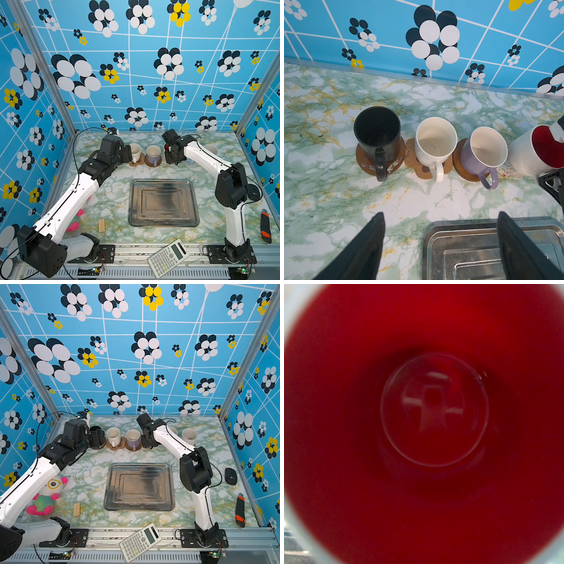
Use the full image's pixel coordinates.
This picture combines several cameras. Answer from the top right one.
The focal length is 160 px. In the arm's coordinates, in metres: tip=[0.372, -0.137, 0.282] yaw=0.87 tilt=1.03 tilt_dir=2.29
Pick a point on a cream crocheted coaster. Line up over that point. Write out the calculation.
Cream crocheted coaster: at (507, 170)
Spot straight below the gripper: (406, 229)
Gap right in the image ~ 0.257 m
Gap up in the image ~ 0.130 m
Image right, in the arm's axes = (cos(yaw), sin(yaw)) = (cos(0.87), sin(0.87)) = (0.645, 0.764)
Image up, in the arm's axes = (-sin(yaw), cos(yaw)) = (-0.764, 0.645)
Move = gap right * image right + gap up * image up = 0.257 * (0.645, 0.764) + 0.130 * (-0.764, 0.645) = (0.066, 0.280) m
Target = tip + move = (0.372, -0.137) + (0.066, 0.280) = (0.438, 0.143) m
Distance to move = sqrt(0.066**2 + 0.280**2) = 0.288 m
Lined up already (within 0.02 m)? 0.288 >= 0.02, so no
